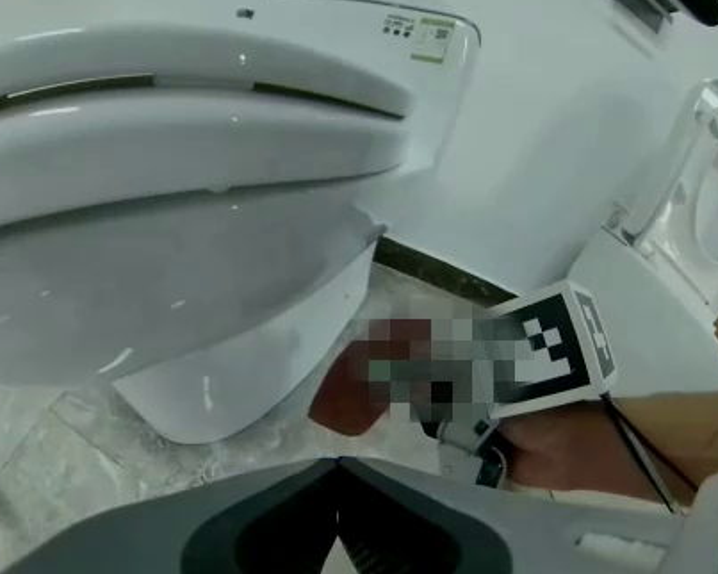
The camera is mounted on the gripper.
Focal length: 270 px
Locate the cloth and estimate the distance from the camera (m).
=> (x=339, y=394), 0.25 m
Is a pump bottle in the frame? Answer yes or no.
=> No.
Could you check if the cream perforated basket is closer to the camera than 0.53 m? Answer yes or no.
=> Not found.
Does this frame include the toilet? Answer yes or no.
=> Yes.
